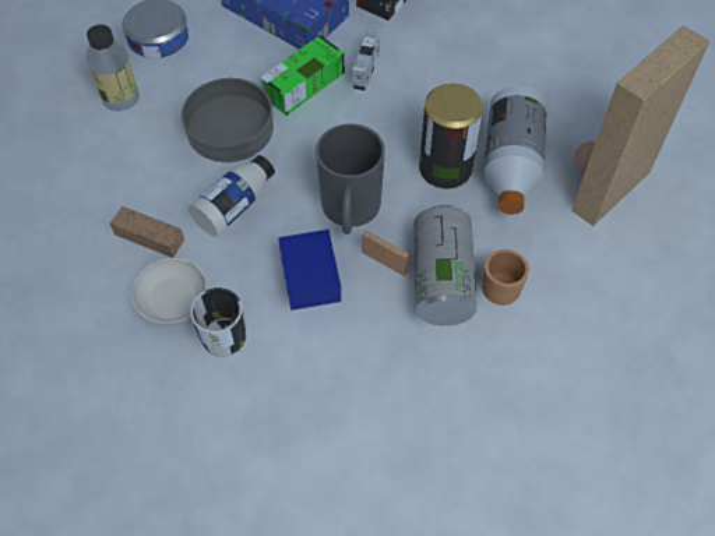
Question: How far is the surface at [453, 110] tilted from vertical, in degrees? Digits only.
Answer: 90

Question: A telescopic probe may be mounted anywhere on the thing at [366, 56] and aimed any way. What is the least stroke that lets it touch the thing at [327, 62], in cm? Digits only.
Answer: 1.7

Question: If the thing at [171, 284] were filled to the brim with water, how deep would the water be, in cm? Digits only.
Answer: 1.9

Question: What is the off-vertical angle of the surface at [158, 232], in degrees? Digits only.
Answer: 89

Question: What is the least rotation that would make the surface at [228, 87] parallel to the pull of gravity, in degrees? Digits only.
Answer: 3

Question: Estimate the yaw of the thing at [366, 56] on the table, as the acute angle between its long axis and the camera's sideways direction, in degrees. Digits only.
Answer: 75

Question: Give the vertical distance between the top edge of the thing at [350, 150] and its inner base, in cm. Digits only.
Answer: 9.3

